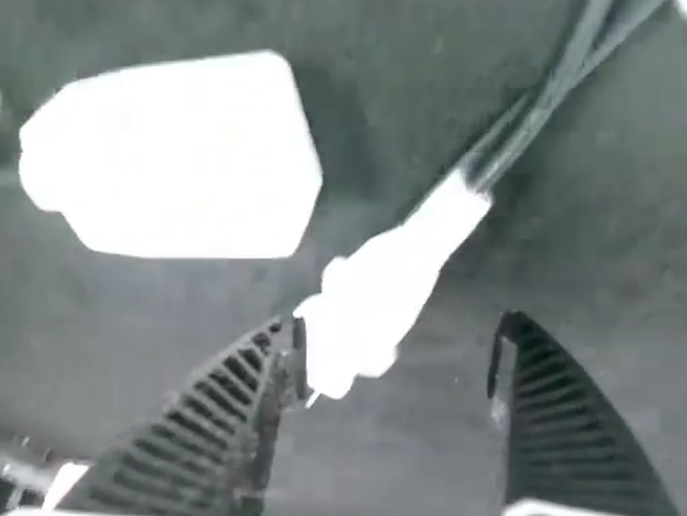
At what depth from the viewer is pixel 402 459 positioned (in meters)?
0.205

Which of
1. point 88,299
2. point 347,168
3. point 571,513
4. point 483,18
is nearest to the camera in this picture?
point 571,513

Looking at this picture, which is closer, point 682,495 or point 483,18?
point 483,18

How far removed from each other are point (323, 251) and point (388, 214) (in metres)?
0.020

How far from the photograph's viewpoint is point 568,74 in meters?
0.099

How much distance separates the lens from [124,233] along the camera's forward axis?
0.122 m

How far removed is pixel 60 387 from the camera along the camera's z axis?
211mm

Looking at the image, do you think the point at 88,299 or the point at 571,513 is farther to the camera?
the point at 88,299

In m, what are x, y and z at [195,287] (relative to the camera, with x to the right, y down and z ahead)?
(-0.039, 0.008, 0.161)

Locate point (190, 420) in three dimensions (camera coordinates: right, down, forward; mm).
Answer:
(-25, 26, 100)

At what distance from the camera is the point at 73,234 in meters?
0.155

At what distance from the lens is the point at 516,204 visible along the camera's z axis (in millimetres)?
123

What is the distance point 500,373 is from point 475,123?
47mm

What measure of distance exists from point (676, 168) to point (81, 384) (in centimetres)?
18.7

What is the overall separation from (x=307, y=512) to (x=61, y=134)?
7.45 inches

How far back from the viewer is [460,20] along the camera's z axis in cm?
9.9

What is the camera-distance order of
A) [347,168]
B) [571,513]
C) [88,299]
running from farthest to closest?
[88,299]
[347,168]
[571,513]

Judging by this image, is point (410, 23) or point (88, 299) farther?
point (88, 299)

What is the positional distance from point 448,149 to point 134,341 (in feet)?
0.377

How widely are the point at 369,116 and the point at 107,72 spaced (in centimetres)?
5.1

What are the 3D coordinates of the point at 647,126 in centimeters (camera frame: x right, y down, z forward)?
(5.4, -2.3, 10.6)

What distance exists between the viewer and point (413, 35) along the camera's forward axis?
4.04 inches

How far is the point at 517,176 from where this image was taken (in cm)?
11.8
